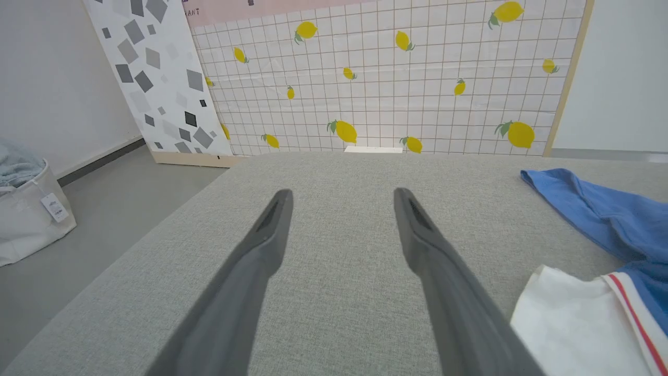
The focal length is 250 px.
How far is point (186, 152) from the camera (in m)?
1.32
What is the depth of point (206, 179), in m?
1.22
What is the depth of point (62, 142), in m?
1.33
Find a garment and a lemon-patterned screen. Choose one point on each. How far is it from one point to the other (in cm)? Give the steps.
Garment: pixel (599, 219), depth ≈ 23.4 cm
Lemon-patterned screen: pixel (391, 78), depth ≈ 83.5 cm
Offset in the image plane ≈ 37.6 cm
Depth offset = 83.5 - 23.4 = 60.1 cm
Straight-line distance = √(offset in the image plane² + depth offset²) = √(37.6² + 60.1²) = 70.9 cm
